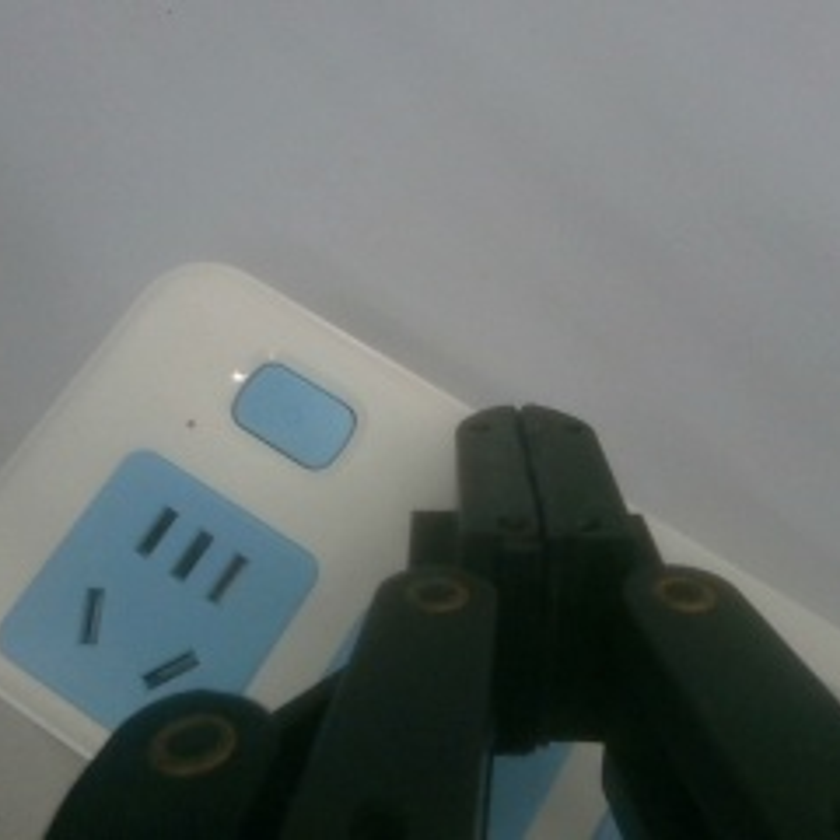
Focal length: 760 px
To fit around the blue button near (295, 414), the fingers should spread 0.4 inches.
The span of the blue button near (295, 414) along its longest direction is 0.7 inches.
From the lens, the blue button near (295, 414) is about 4.5 inches away.
From where the picture was taken, the power strip is about 4.3 inches away.
